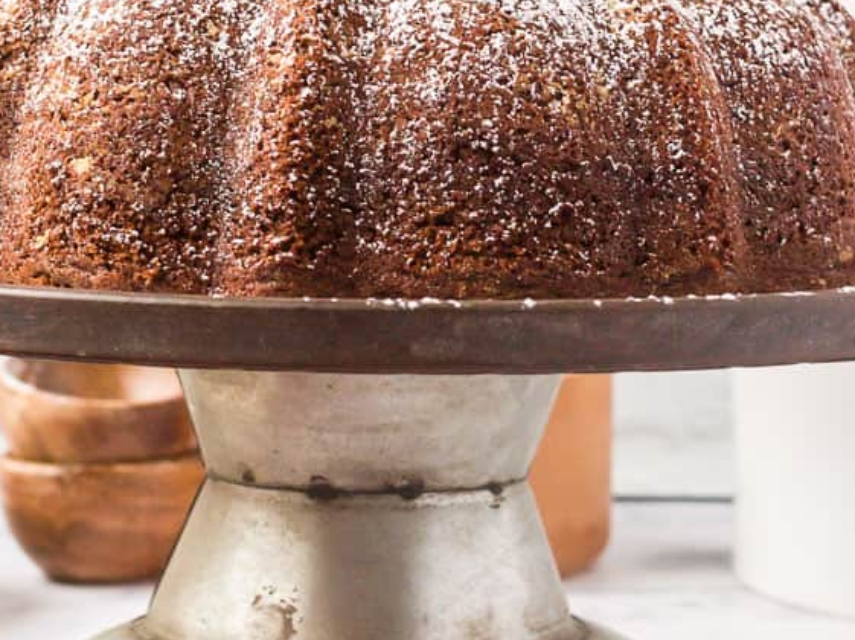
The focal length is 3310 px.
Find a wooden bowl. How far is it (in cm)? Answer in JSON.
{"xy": [98, 514], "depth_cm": 106.7}
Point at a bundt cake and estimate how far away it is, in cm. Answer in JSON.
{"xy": [393, 125], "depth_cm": 81.8}
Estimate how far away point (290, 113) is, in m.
0.815
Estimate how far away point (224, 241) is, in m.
0.819
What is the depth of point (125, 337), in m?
0.769
